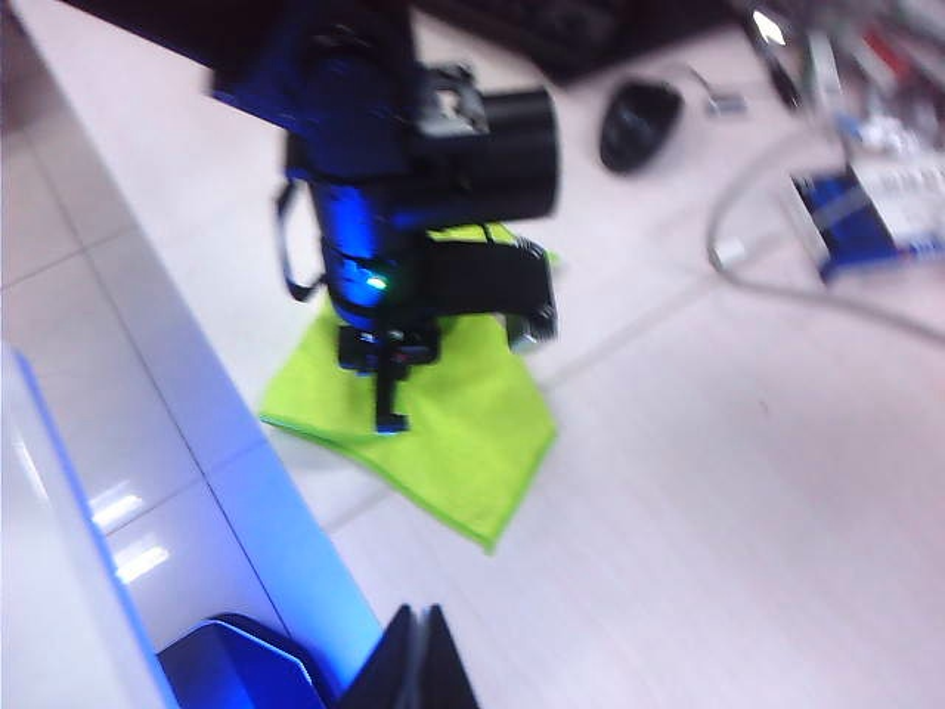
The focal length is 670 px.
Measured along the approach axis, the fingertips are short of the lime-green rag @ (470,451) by 0.278 m.
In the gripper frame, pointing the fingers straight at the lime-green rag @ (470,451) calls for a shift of 0.004 m left and 0.203 m down.
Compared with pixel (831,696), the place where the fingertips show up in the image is higher.
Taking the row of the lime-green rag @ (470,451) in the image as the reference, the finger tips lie below it.
